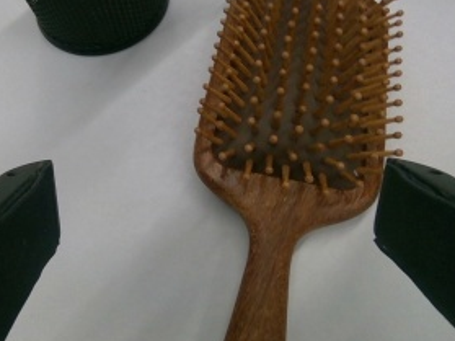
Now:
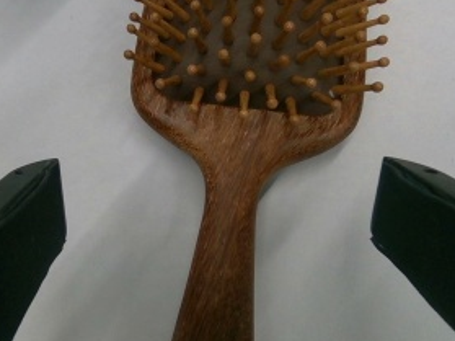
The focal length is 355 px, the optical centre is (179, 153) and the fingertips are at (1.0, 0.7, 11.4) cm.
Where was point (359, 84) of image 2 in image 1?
[378, 167]
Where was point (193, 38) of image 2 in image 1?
[249, 124]
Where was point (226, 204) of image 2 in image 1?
[267, 255]
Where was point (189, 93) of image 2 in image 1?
[242, 164]
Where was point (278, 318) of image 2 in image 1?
out of view
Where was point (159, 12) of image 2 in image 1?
[219, 97]
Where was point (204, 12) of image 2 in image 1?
[258, 103]
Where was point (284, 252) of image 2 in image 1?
[313, 304]
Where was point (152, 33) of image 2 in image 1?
[213, 113]
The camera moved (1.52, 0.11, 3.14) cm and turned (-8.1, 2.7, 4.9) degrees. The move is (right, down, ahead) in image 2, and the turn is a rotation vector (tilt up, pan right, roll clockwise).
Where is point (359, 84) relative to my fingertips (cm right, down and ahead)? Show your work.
Match in image 1: (378, 167)
Lens distortion: small
Corrected for the turn = (378, 167) rotated by (8.1, -2.7, -4.9) degrees = (356, 101)
Disparity in y = 101 - 84 = 17 px
Pixels from centre = 101 - 153 = -52 px
Depth = (focal length * move down - pixels from centre * move ahead) / disparity = (355 * 0.11 - (-52) * 3.14) / 17 = (39.05 - (-163.28)) / 17 = 202.33 / 17 = 11.9 cm
Right of the camera = (x - centre x) * depth / focal length = (359 - 179) * 11.9 / 355 = 6.0 cm
Down from the camera = (y - centre y) * depth / focal length = (84 - 153) * 11.9 / 355 = -2.3 cm
From the fingertips = (right, down, depth) - fingertips = (6.0, -2.3, 11.9) - (1.0, 0.7, 11.4) = (5.0, -3.0, 0.5) cm
Between the fingers? no
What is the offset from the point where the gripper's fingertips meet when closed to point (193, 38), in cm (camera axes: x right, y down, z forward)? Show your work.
Match in image 1: (249, 124)
Lens distortion: small
Corrected for the turn = (249, 124) rotated by (8.1, -2.7, -4.9) degrees = (228, 68)
Disparity in x = 228 - 193 = 35 px
Pixels from centre = 228 - 179 = 49 px
Depth = (focal length * move right - pixels from centre * move ahead) / disparity = (355 * 1.52 - 49 * 3.14) / 35 = (539.6 - 153.86) / 35 = 385.74 / 35 = 11.0 cm
Right of the camera = (x - centre x) * depth / focal length = (193 - 179) * 11.0 / 355 = 0.4 cm
Down from the camera = (y - centre y) * depth / focal length = (38 - 153) * 11.0 / 355 = -3.6 cm
From the fingertips = (right, down, depth) - fingertips = (0.4, -3.6, 11.0) - (1.0, 0.7, 11.4) = (-0.6, -4.3, -0.4) cm
Between the fingers? no
